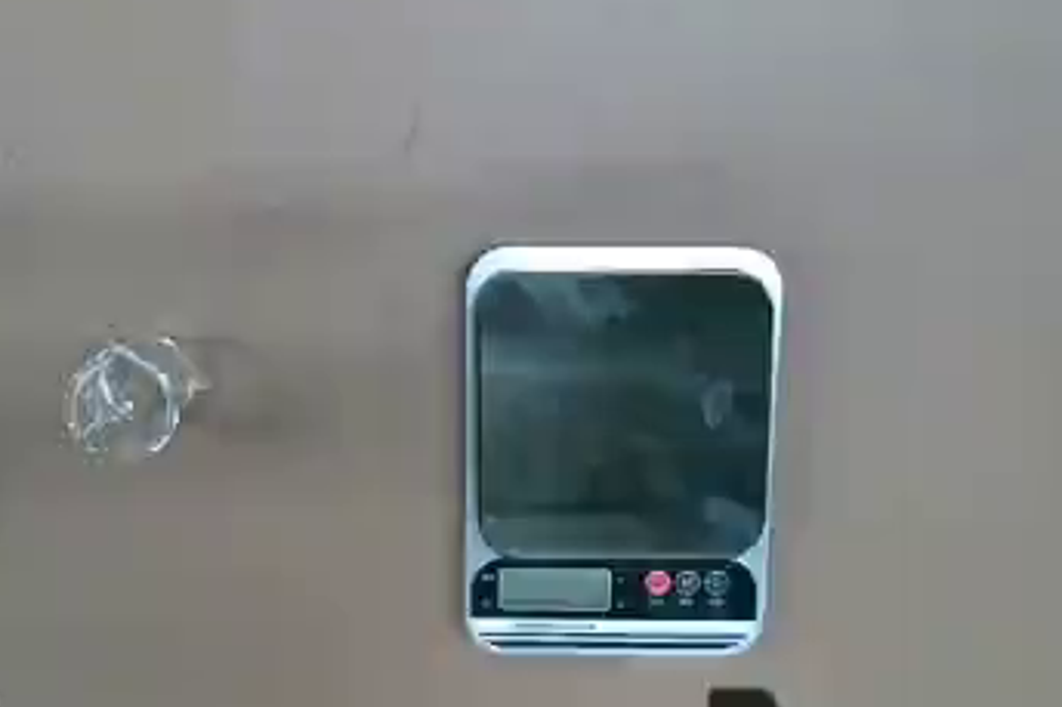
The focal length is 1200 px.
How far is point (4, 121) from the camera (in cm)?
56.9
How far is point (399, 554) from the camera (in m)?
0.60
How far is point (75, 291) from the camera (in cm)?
58.3
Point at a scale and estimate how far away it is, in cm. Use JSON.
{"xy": [618, 365], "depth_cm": 55.7}
